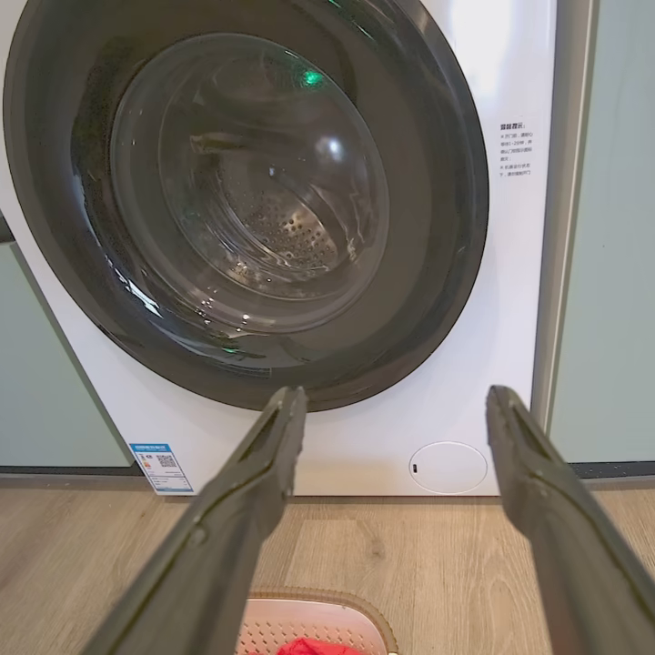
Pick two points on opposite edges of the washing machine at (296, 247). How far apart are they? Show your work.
Actual size: about 61.3 cm
Edge pixels: (19, 247), (541, 247)
Apparent size = 541 - 19 = 522 px
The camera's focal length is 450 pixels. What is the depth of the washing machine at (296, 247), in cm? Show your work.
Distance = focal length * actual size / apparent size = 450 * 61.3 / 522 = 52.8 cm
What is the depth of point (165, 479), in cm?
73.4
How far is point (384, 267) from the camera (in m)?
0.498
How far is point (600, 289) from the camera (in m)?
0.523
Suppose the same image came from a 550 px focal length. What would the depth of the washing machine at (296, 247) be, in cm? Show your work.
Distance = focal length * actual size / apparent size = 550 * 61.3 / 522 = 64.6 cm
